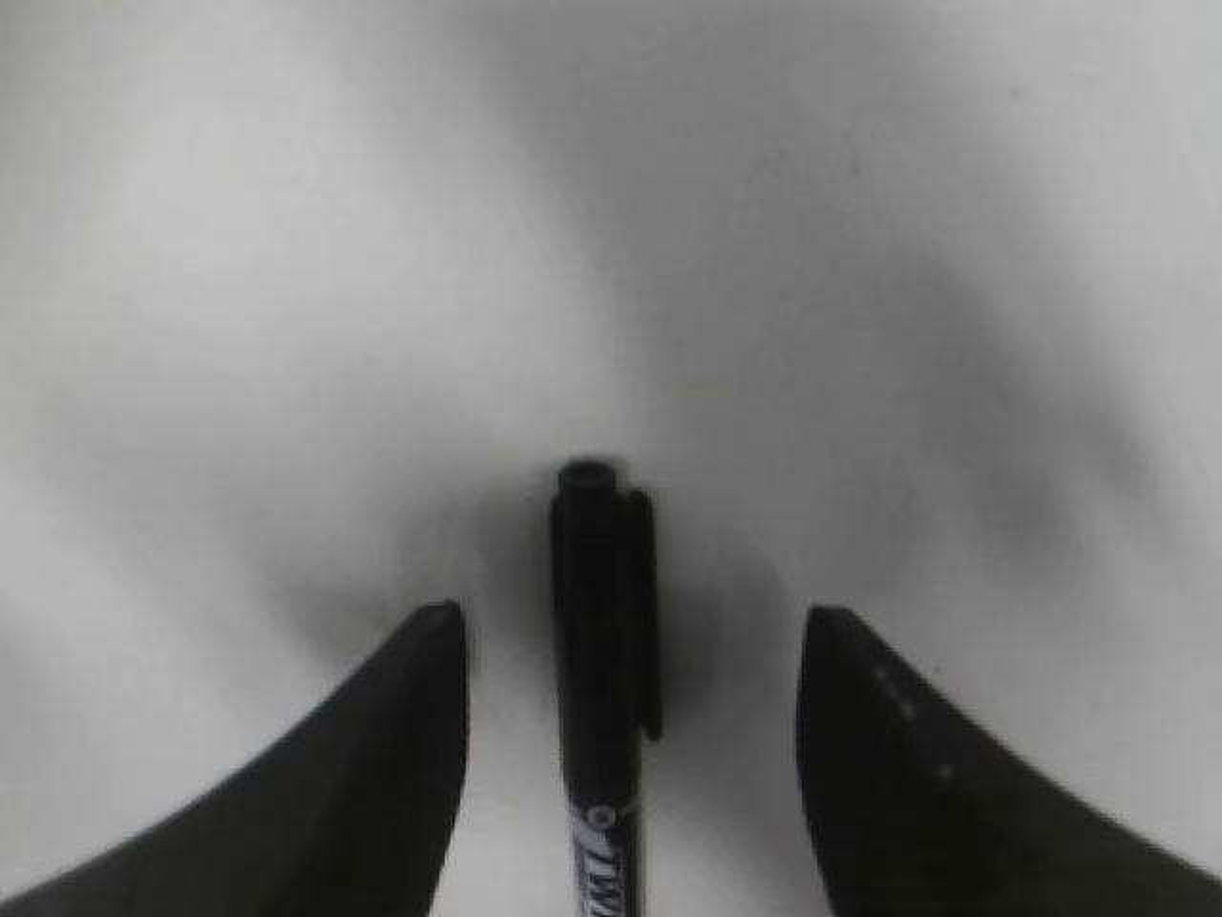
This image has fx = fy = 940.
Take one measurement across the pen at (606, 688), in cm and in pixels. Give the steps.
Real span ≈ 1.4 cm
Edge pixels: (557, 690), (657, 686)
Apparent span = √((657 − 557)² + (690 − 686)²) = 100 px
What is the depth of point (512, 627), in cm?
13.1
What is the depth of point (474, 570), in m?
0.128
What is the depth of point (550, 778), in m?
0.141
